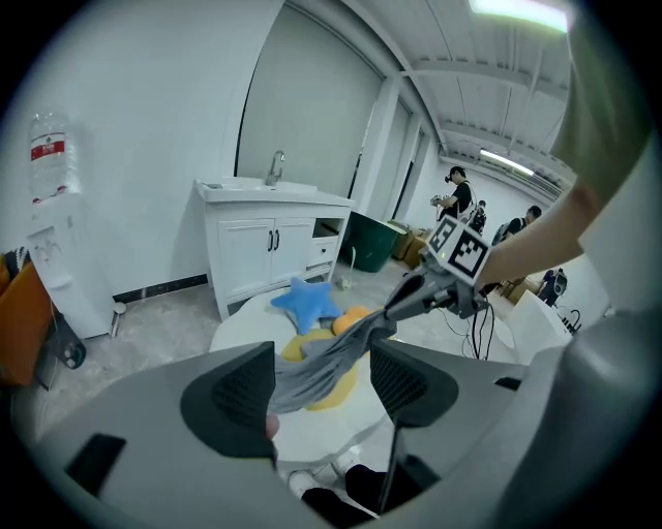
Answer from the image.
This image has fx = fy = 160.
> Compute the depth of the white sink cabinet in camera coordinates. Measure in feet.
2.7 feet.
